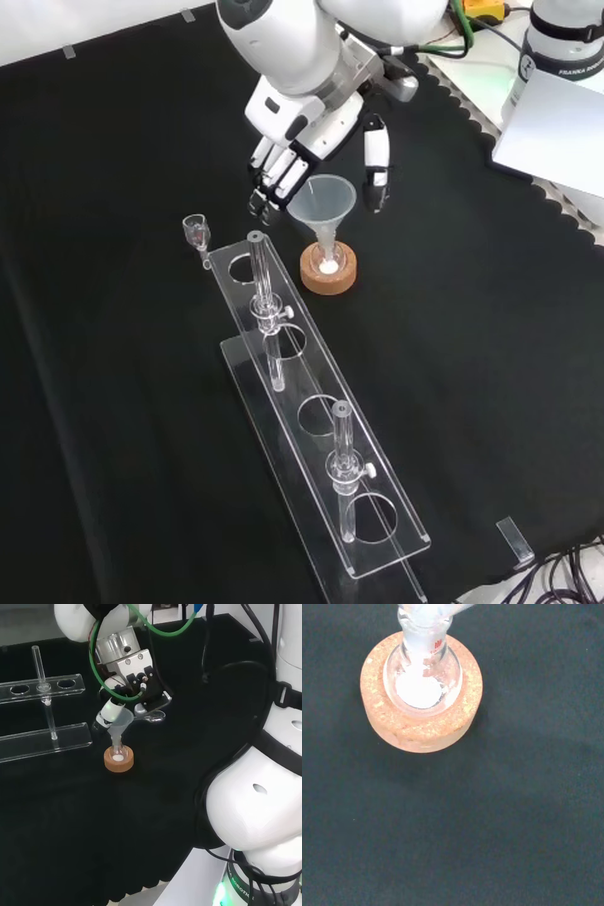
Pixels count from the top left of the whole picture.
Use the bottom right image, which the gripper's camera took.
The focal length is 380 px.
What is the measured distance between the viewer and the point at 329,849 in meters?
0.232

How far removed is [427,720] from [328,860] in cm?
10.3

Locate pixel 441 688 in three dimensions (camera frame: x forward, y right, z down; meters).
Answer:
(0.236, -0.007, -0.041)

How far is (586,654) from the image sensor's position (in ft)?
0.981

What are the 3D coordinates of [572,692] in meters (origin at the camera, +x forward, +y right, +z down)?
(0.287, 0.087, -0.046)

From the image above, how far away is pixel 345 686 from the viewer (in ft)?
0.870

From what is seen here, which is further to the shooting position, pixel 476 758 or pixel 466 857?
pixel 476 758

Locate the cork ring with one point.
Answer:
(421, 724)

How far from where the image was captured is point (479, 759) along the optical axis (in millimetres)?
262

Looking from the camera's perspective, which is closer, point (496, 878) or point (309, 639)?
point (496, 878)

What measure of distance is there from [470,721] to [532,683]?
6.5cm

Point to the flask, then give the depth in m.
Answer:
(423,679), 0.229 m

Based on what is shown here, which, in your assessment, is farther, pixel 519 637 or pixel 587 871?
pixel 519 637

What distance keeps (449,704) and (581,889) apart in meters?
0.142

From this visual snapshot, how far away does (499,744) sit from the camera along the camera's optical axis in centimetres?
26.8

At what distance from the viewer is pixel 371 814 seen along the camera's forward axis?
242mm

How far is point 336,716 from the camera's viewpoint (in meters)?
0.258

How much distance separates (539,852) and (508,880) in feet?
0.089

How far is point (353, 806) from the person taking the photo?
24.2cm
